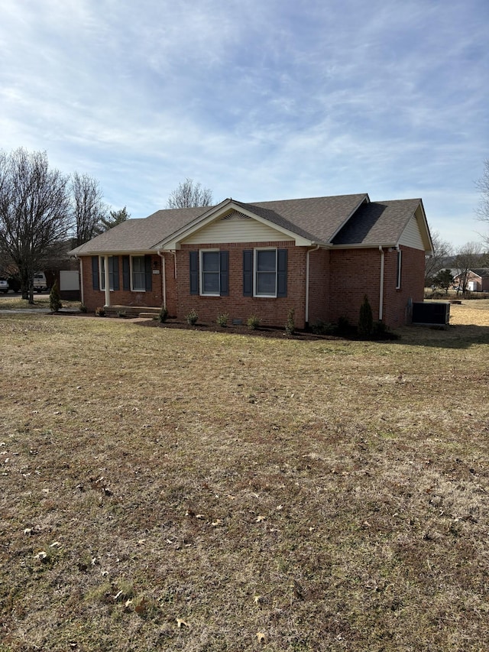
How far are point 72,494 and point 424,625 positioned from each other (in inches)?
118

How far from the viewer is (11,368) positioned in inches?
358

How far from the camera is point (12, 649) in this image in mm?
2475

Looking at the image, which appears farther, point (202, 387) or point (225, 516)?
point (202, 387)

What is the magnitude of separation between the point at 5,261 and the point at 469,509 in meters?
29.3

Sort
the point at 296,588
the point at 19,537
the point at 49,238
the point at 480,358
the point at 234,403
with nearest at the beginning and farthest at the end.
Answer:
the point at 296,588, the point at 19,537, the point at 234,403, the point at 480,358, the point at 49,238

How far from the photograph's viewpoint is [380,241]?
14352 mm

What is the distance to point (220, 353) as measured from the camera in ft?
36.0

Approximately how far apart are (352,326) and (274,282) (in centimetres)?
307

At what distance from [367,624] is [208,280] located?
14.0 m

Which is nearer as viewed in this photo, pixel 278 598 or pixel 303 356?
pixel 278 598

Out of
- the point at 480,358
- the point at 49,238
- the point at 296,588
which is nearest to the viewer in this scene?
the point at 296,588

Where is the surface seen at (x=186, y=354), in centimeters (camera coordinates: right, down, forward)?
(-139, 67, 1084)

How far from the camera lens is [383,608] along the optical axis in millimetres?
2785

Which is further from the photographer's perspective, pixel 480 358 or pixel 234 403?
pixel 480 358

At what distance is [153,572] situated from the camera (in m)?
3.13

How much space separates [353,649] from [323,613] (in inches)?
11.3

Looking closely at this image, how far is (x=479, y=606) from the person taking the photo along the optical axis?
2797mm

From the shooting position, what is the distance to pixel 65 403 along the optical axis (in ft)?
22.3

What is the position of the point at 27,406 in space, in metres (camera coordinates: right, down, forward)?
(-3.15, 1.16, 6.62)

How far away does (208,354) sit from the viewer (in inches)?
428

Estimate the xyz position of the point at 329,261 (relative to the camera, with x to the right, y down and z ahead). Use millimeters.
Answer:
(2907, -2190, 15602)

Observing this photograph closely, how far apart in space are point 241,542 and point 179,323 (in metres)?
13.0
